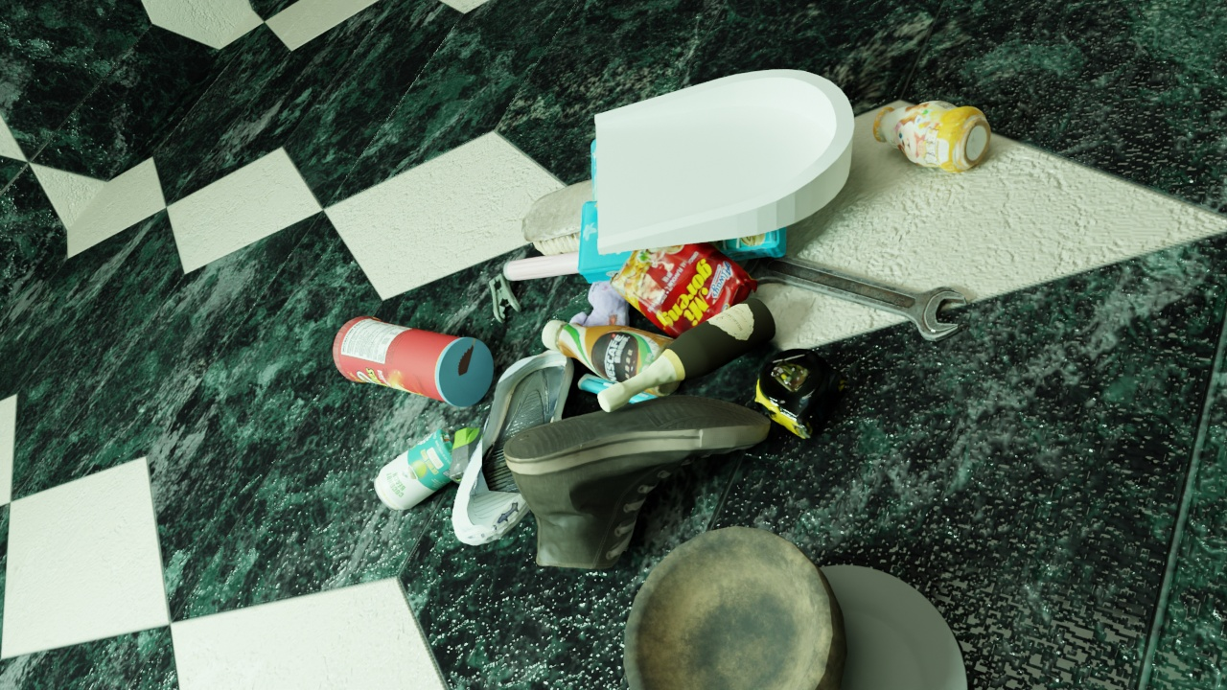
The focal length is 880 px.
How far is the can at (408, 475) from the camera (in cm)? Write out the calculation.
Edge pixels: (376, 494), (452, 443)
True span across the view ≈ 10.1 cm
Span in pixels = √((452 - 376)² + (494 - 443)²) = 92 px
Depth = focal length · true span / span in pixels = 880 · 10.1 / 92 = 96.6 cm
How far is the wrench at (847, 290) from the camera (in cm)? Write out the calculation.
Edge pixels: (748, 261), (964, 302)
True span across the view ≈ 21.2 cm
Span in pixels = √((964 - 748)² + (302 - 261)²) = 220 px
Depth = focal length · true span / span in pixels = 880 · 21.2 / 220 = 84.8 cm
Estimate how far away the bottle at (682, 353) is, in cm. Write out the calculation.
Edge pixels: (600, 405), (770, 312)
True span across the view ≈ 18.0 cm
Span in pixels = √((770 - 600)² + (405 - 312)²) = 194 px
Depth = focal length · true span / span in pixels = 880 · 18.0 / 194 = 81.6 cm
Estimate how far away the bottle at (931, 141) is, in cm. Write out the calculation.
Edge pixels: (873, 123), (989, 144)
True span across the view ≈ 11.5 cm
Span in pixels = √((989 - 873)² + (144 - 123)²) = 118 px
Depth = focal length · true span / span in pixels = 880 · 11.5 / 118 = 85.8 cm
